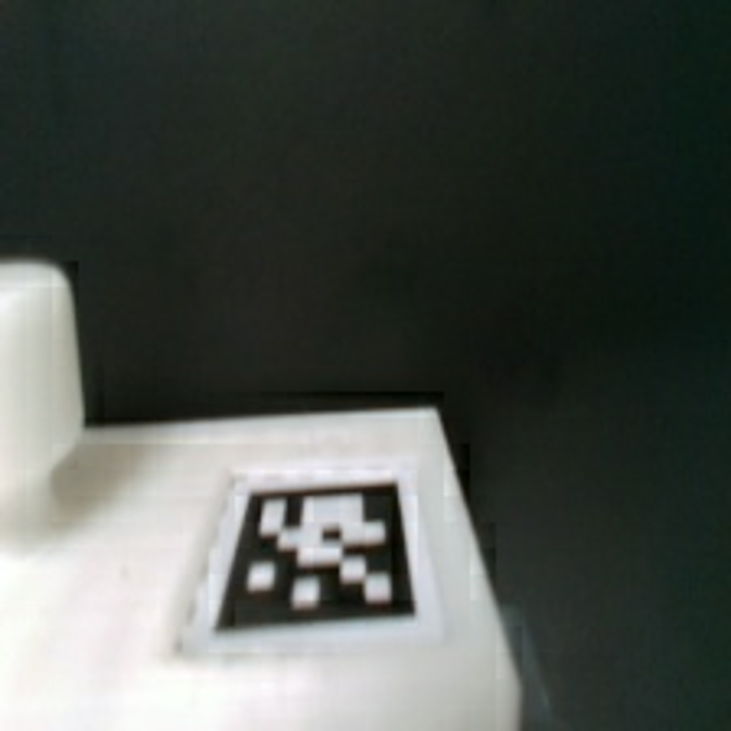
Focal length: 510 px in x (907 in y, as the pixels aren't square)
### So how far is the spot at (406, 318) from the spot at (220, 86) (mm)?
~39 mm

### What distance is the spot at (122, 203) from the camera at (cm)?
The depth is 8.8 cm.

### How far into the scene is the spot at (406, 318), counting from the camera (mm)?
Somewhere near 93 mm.

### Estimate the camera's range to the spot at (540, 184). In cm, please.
I'd estimate 9.0 cm.

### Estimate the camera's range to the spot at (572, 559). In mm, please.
About 101 mm from the camera.

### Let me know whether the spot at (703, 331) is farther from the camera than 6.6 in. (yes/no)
No

